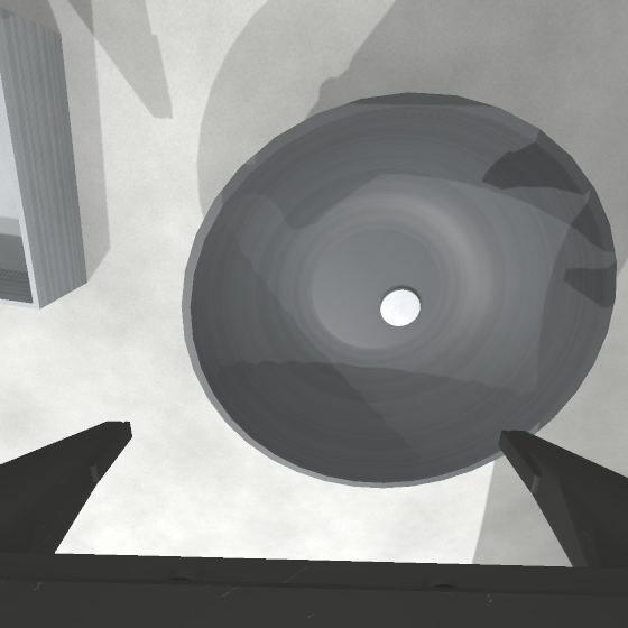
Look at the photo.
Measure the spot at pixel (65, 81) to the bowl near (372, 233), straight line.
I'd say 13.2 cm.

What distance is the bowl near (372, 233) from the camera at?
15.6 cm from the camera.

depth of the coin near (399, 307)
The depth is 16.8 cm.

